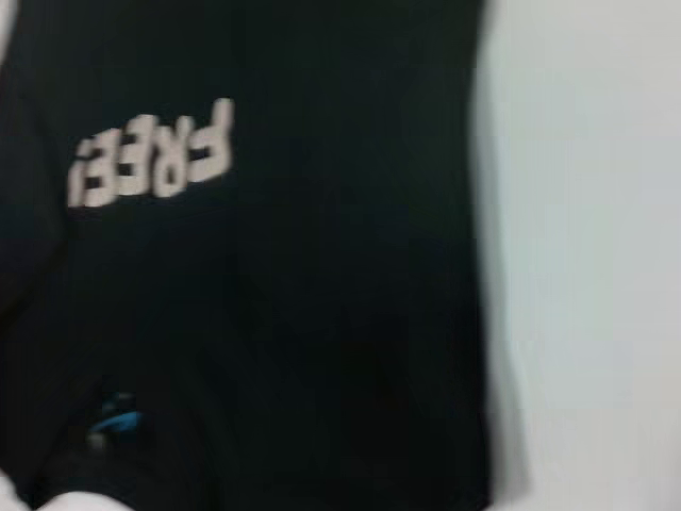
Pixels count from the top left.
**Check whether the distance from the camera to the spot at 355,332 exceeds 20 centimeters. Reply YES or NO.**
YES

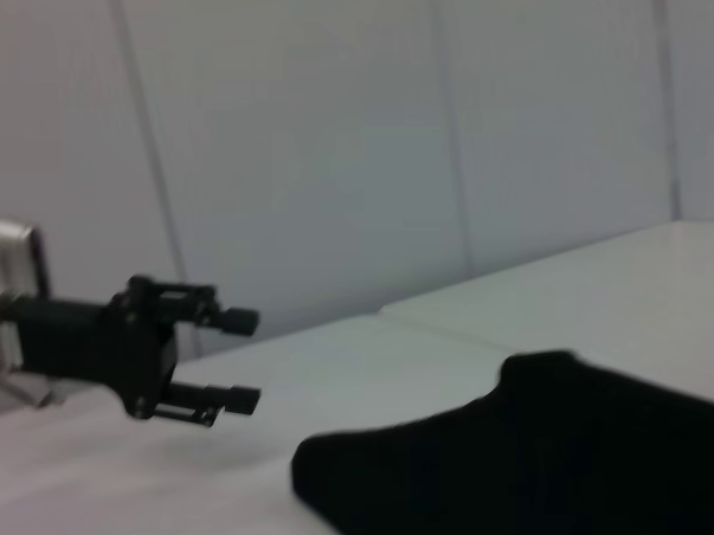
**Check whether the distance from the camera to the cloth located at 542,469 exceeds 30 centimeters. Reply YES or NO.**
YES

